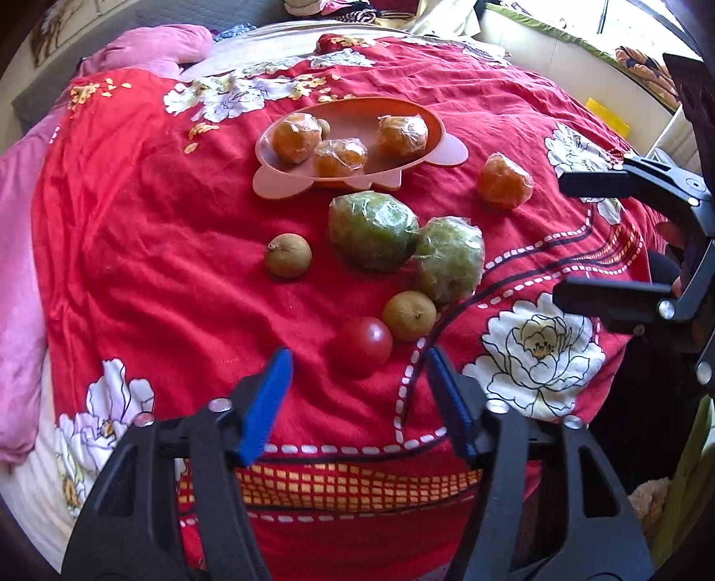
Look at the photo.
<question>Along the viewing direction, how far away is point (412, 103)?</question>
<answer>About 0.217 m</answer>
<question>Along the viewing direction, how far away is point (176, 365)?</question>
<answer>About 0.118 m</answer>
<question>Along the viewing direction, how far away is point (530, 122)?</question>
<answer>About 0.228 m</answer>
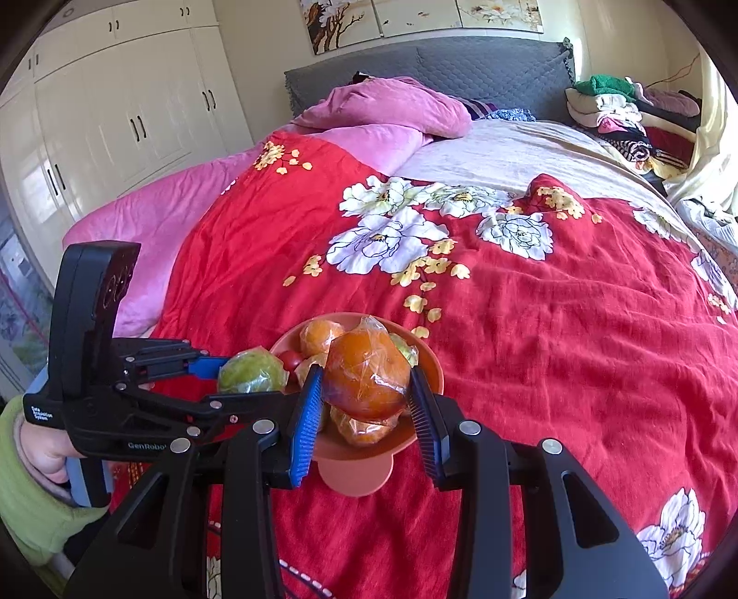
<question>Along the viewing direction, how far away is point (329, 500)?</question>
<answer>About 0.156 m</answer>
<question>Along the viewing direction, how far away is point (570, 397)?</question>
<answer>About 0.159 m</answer>
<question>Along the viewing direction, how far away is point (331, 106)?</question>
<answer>About 0.755 m</answer>
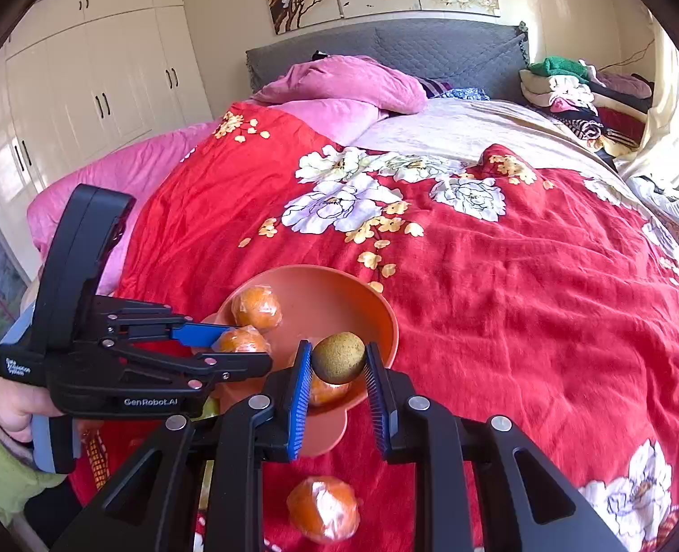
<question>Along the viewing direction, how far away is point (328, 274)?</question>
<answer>About 0.240 m</answer>
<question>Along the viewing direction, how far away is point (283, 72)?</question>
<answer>About 1.673 m</answer>
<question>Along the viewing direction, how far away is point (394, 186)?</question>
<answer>About 0.380 m</answer>
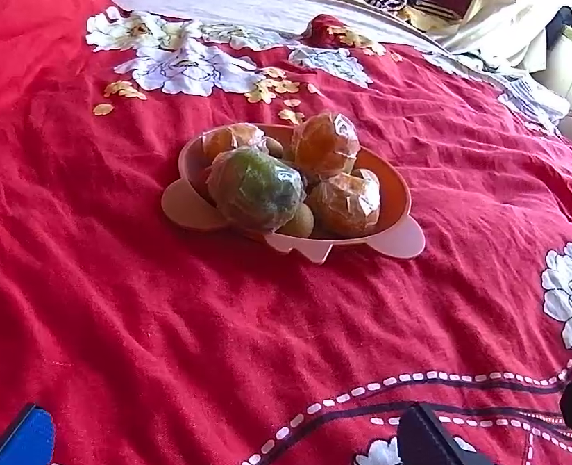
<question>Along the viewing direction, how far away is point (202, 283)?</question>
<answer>About 0.215 m</answer>
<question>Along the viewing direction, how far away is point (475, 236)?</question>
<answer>About 0.282 m</answer>
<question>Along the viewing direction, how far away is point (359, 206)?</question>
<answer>About 0.260 m</answer>
